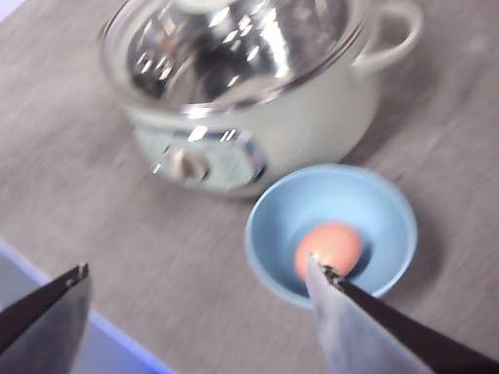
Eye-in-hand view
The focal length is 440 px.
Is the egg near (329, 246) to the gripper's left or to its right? right
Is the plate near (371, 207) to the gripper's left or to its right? right
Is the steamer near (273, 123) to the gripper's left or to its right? right
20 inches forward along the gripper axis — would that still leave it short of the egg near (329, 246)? nope
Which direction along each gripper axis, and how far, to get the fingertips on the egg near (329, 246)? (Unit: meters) right: 0.099 meters, down: 0.091 meters, forward: 0.186 meters
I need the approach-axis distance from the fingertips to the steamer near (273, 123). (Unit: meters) 0.210 meters
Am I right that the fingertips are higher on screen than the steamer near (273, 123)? nope
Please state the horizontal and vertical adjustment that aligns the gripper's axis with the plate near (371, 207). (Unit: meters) right: 0.138 meters, down: 0.070 meters
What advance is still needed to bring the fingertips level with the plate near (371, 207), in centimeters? 21.2 centimeters
